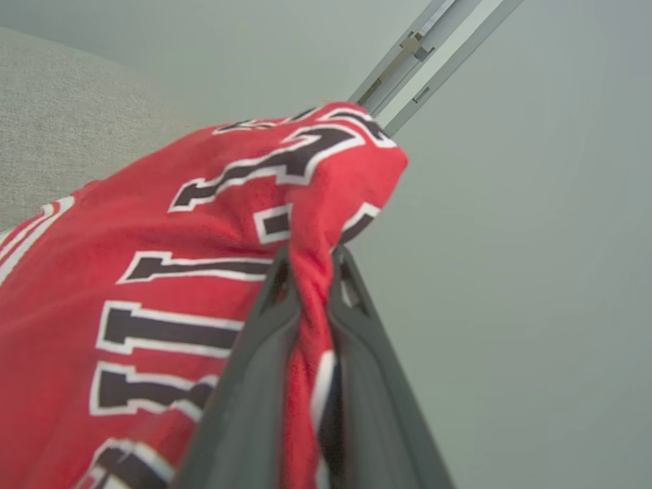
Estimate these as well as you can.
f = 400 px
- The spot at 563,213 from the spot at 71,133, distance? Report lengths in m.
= 0.587
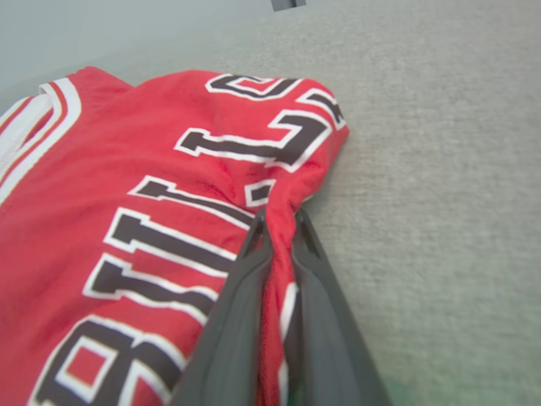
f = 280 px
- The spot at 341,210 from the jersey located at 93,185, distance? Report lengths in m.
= 0.101
